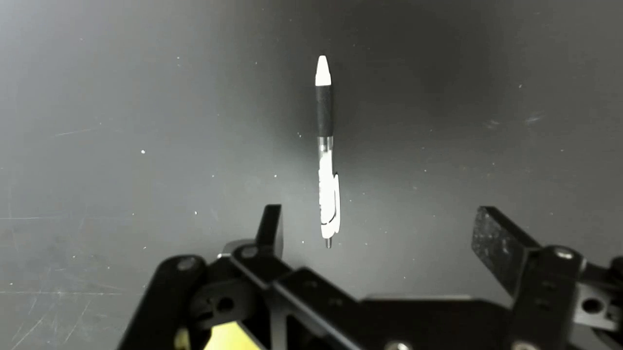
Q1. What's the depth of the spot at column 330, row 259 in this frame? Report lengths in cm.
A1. 28.1 centimetres

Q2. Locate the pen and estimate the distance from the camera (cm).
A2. column 325, row 146, 25.6 centimetres

